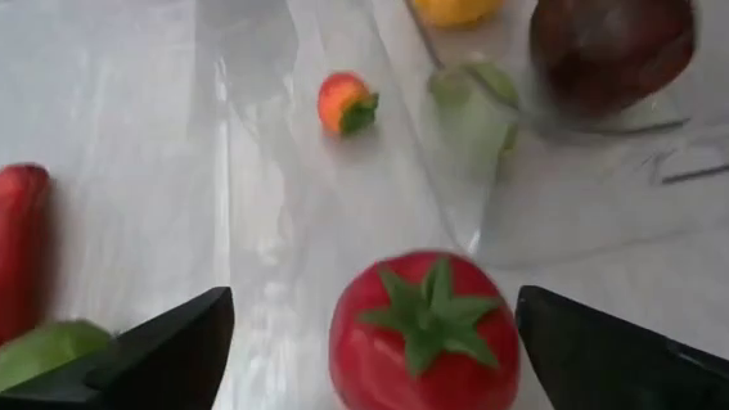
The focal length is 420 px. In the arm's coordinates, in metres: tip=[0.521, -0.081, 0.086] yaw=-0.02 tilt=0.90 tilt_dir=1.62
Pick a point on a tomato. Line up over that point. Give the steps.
Tomato: at (427, 347)
Going straight down, the gripper lands at: (376, 325)
Offset right in the picture ≈ 0.013 m
Offset up in the picture ≈ -0.007 m
Picture right, in the arm's axes = (cos(yaw), sin(yaw)) = (cos(-0.02), sin(-0.02)) = (1.000, -0.020)
Picture up, in the arm's axes = (-sin(yaw), cos(yaw)) = (0.020, 1.000)
Move = offset right · picture right + offset up · picture up = 0.013 · (1.000, -0.020) + (-0.007) · (0.020, 1.000) = (0.013, -0.007) m
New position = tip + move = (0.521, -0.081) + (0.013, -0.007) = (0.534, -0.088) m
Distance to move = √(0.013² + (-0.007)²) = 0.015 m
Lined up already (within 0.02 m)? 0.015 < 0.02, so yes
